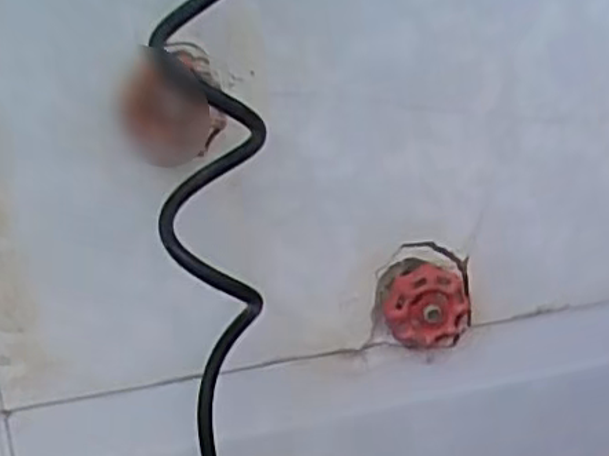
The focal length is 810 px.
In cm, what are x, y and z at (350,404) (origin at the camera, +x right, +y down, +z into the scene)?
(2.7, 10.3, 47.2)

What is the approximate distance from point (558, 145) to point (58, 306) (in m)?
0.288

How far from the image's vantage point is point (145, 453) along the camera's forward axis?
44.8 centimetres

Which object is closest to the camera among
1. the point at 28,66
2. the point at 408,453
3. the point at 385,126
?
the point at 28,66

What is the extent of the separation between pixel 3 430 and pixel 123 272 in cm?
10.7

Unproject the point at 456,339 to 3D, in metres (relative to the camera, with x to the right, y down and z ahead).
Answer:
(0.091, 0.067, 0.481)

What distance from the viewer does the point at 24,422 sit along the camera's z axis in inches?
16.88

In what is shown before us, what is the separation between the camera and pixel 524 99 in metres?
0.451

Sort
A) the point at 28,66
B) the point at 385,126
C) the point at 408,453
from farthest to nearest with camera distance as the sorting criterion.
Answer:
the point at 408,453
the point at 385,126
the point at 28,66

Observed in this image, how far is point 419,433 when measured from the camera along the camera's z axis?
48.9 cm

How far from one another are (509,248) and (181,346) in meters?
0.197

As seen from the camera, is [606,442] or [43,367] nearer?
[43,367]

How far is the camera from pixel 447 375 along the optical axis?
1.600 feet

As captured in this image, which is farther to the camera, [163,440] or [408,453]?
[408,453]

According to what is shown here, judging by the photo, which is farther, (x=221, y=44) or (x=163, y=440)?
(x=163, y=440)

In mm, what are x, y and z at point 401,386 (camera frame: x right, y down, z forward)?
(58, 94, 480)

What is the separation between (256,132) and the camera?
36.5 cm

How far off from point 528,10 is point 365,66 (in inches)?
3.66

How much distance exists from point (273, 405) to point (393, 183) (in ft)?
0.466

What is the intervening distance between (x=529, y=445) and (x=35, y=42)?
14.77 inches

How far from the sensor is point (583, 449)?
526 millimetres

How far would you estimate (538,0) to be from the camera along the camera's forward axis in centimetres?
42.4

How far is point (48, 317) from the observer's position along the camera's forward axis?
1.363ft
